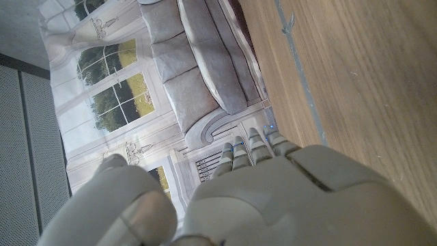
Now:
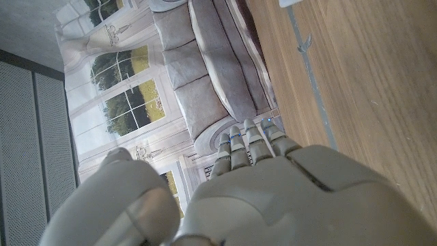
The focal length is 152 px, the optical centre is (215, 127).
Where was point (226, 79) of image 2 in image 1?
[216, 71]
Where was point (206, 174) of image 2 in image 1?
[198, 168]
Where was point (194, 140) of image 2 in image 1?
[184, 134]
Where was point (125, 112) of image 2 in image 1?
[114, 107]
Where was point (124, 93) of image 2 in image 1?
[112, 87]
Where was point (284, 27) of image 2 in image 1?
[269, 11]
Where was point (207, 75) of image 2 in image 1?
[196, 67]
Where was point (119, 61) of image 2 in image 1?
[106, 55]
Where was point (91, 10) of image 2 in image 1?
[76, 4]
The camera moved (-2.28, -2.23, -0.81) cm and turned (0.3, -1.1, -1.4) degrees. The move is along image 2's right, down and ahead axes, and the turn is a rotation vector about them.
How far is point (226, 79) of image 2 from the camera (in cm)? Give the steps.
In image 1: (216, 71)
Lens distortion: small, but non-square pixels can throw off triangulation
Depth ≈ 56.5 cm
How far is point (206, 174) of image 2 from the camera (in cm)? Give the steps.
In image 1: (198, 168)
Lens distortion: small
Without the rotation = (198, 168) rotated by (-0.3, 1.1, 1.4) degrees = (200, 168)
Parallax in x = 200 − 206 = -6 px, too small to triangulate
Depth ≈ 55.7 cm
